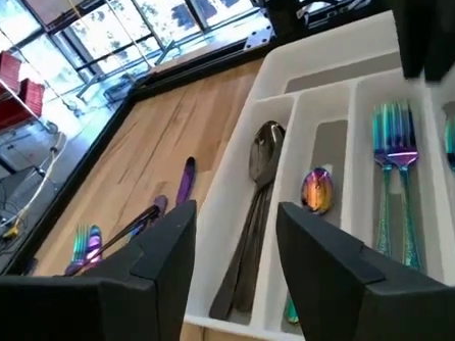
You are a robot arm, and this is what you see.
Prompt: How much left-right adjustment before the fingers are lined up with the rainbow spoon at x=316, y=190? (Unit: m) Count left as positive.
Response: -0.085

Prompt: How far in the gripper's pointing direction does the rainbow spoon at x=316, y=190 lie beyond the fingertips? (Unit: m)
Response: 0.167

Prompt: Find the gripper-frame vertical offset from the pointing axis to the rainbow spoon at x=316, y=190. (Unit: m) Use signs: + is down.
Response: 0.068

